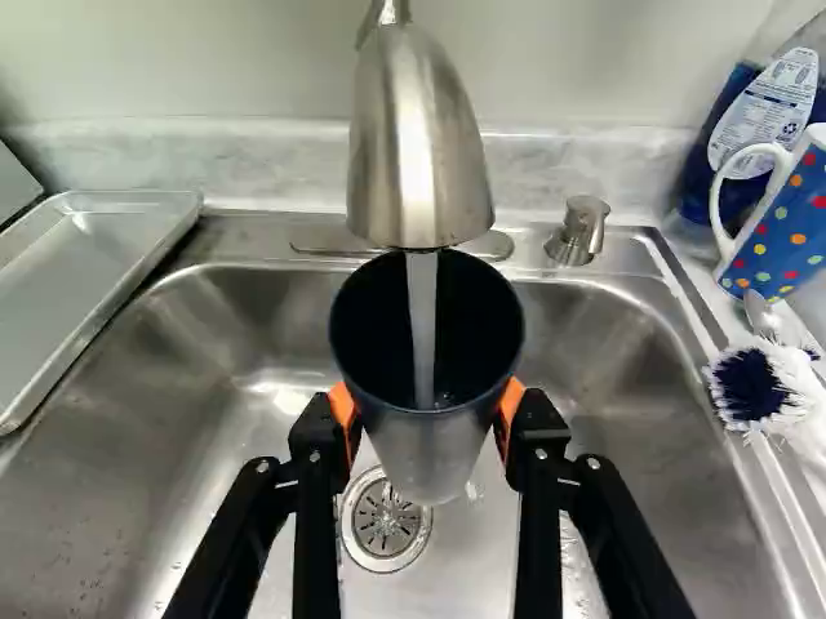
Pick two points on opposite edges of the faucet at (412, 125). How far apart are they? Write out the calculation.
Actual size: about 4.2 cm
Edges: (351, 125), (476, 125)
Size in the image = 476 - 351 = 125 px
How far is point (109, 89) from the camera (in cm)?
34.0
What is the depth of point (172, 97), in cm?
34.6
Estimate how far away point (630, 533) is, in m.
0.092
